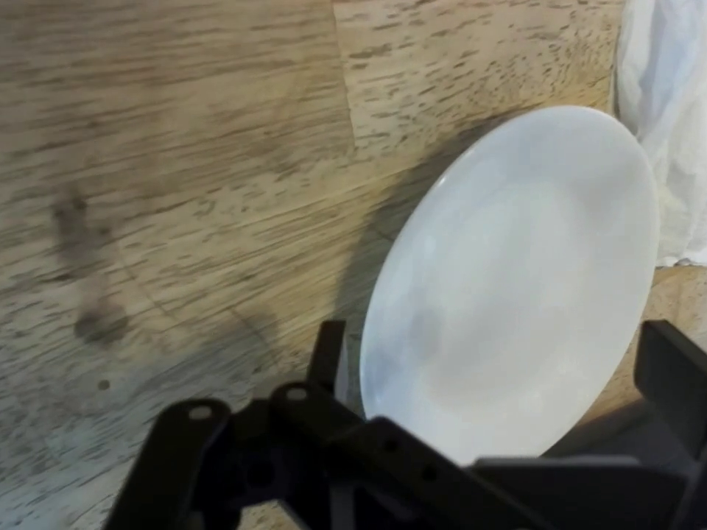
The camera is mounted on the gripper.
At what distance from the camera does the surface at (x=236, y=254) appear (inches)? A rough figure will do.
Approximately 7in
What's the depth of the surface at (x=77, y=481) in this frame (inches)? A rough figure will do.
Approximately 7in
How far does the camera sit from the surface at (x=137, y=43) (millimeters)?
Approximately 137mm
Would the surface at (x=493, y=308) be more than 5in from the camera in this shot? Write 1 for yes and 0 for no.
1
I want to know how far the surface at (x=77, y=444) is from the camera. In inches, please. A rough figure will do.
Approximately 6in
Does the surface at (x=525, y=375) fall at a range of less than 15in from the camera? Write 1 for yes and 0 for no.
1
